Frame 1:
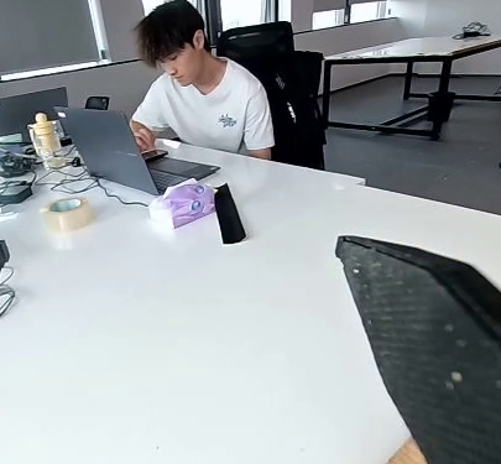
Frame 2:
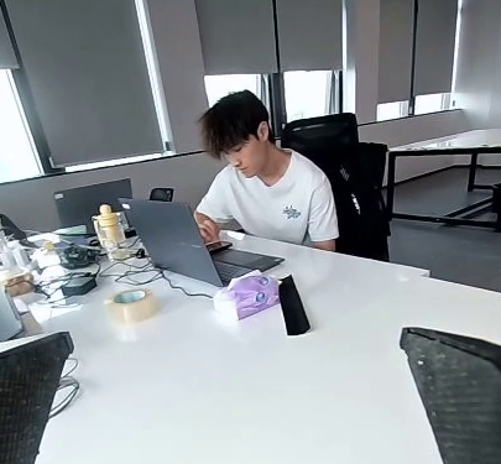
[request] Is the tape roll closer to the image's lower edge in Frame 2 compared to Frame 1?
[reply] Yes
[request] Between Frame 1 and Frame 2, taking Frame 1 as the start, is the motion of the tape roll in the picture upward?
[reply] No
